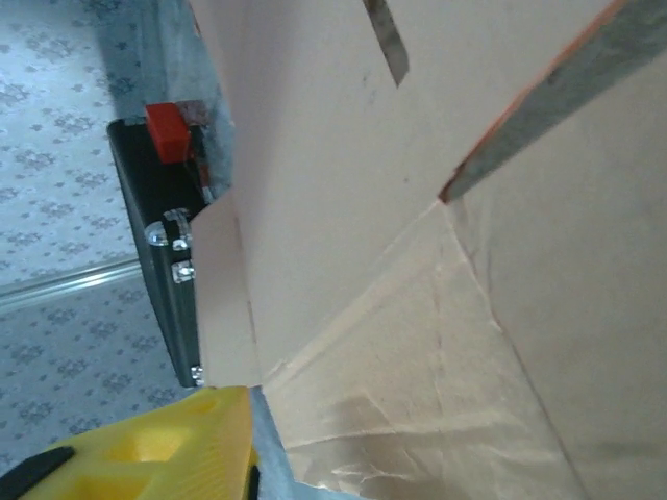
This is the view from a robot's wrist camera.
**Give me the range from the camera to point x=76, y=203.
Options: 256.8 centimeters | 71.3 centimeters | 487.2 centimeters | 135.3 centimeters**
71.3 centimeters

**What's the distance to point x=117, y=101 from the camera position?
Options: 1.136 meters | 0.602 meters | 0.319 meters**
0.602 meters

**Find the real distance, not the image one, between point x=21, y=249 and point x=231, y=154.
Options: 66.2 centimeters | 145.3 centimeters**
66.2 centimeters

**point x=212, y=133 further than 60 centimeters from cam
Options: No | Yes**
No

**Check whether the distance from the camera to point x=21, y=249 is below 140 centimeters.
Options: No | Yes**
Yes

